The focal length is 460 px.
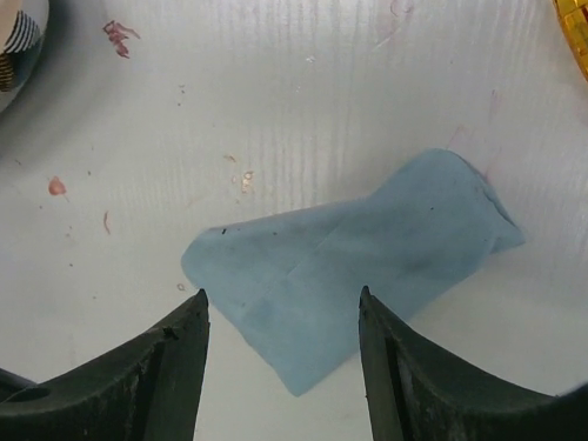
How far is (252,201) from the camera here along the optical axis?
199mm

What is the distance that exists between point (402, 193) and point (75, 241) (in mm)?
182

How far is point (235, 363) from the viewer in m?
0.237

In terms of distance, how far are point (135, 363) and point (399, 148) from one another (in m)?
0.116

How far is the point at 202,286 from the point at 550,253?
15.3 cm

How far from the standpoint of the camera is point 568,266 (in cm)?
15.5

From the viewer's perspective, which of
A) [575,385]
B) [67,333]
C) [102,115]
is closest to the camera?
[575,385]

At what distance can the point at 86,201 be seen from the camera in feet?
0.789

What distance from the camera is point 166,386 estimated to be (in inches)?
3.93

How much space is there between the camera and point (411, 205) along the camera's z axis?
170 millimetres

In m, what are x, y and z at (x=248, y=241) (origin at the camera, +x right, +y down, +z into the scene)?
(-0.020, 0.010, 0.206)

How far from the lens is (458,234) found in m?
0.166

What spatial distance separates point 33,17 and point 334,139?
0.394 ft

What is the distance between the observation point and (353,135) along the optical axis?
171mm

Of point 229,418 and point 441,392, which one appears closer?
point 441,392

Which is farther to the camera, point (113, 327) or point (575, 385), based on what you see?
point (113, 327)

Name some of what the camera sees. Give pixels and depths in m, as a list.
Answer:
- crumpled blue cloth [346, 255]: 0.188 m

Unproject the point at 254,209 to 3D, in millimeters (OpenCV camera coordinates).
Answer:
(-17, -4, 200)
